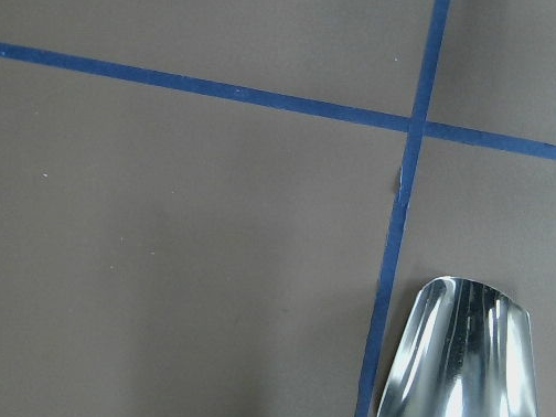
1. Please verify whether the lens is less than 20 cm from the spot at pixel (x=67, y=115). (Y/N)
N.
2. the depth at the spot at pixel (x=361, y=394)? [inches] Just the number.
13.2
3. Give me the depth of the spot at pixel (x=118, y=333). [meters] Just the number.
0.348
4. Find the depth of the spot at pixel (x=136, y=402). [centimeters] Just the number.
34.5
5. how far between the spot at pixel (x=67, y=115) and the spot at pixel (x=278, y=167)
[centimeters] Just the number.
14.8
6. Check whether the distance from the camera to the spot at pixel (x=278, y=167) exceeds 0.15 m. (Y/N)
Y.
